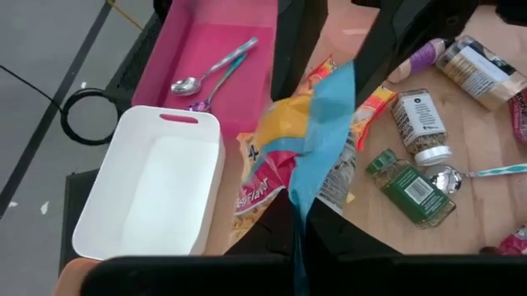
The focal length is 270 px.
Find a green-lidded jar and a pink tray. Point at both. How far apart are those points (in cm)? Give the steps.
Green-lidded jar: pixel (420, 200), depth ≈ 32.6 cm
Pink tray: pixel (209, 25), depth ≈ 51.5 cm
Difference in the image plane ≈ 42.6 cm
Depth difference = 51.5 − 32.6 = 18.9 cm
Distance = √(difference in the image plane² + depth difference²) = √(42.6² + 18.9²) = 46.6 cm
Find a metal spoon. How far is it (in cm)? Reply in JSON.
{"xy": [187, 86], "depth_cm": 44.4}
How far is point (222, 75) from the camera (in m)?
0.467
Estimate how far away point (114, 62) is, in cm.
161.4
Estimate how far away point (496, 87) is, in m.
0.373
